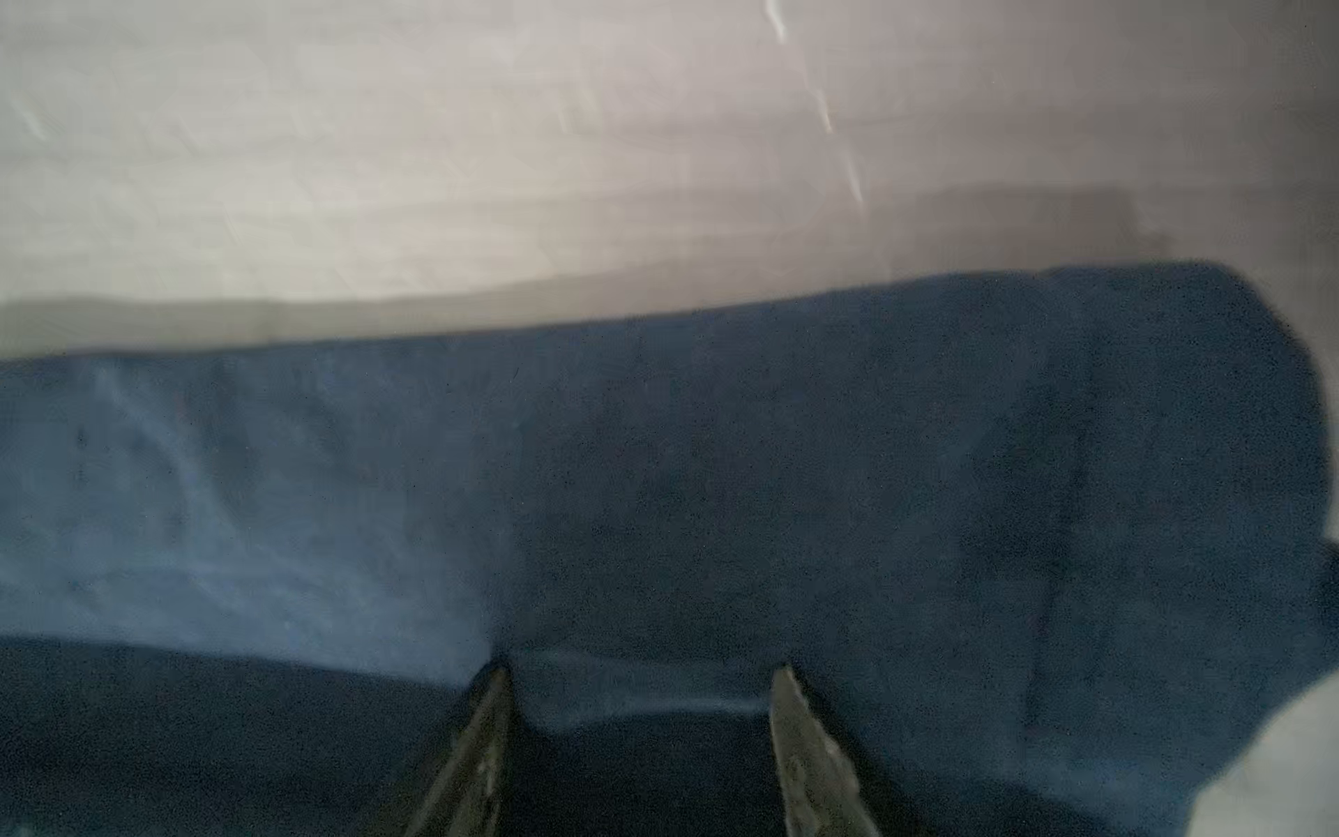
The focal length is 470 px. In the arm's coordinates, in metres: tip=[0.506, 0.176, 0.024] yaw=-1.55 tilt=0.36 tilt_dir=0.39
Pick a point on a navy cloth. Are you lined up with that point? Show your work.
Navy cloth: pixel (978, 492)
Where the gripper would land: (644, 688)
Gap right in the image ≈ 0.060 m
Gap up in the image ≈ 0.039 m
Image right, in the arm's axes = (cos(yaw), sin(yaw)) = (cos(-1.55), sin(-1.55)) = (0.021, -1.000)
Image up, in the arm's axes = (-sin(yaw), cos(yaw)) = (1.000, 0.021)
Move = gap right * image right + gap up * image up = 0.060 * (0.021, -1.000) + 0.039 * (1.000, 0.021) = (0.040, -0.059) m
Goal = tip + move = (0.506, 0.176) + (0.040, -0.059) = (0.546, 0.117) m
Distance to move = sqrt(0.040^2 + (-0.059)^2) = 0.071 m
Lined up (within 0.02 m)? 0.071 >= 0.02, so no
